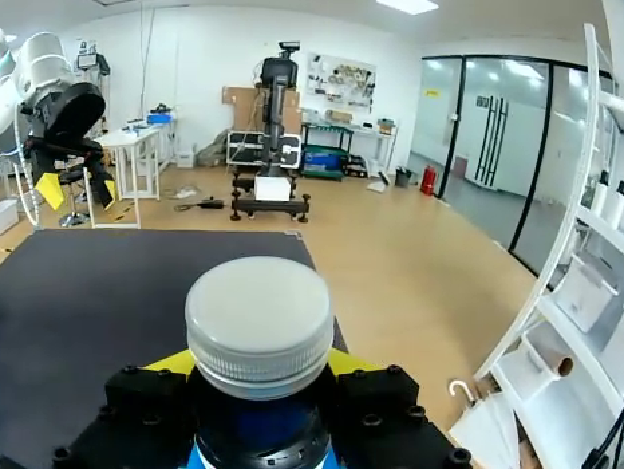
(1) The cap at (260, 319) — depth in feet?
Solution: 0.2
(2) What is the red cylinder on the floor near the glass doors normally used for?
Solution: It looks like a fire extinguisher, which is used for putting out small fires.
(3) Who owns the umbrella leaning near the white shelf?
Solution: The photo can't tell us who owns the umbrella.
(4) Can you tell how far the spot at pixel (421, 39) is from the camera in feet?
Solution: 11.8
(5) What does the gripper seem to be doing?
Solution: It seems to be holding a dark container with a white screw lid.
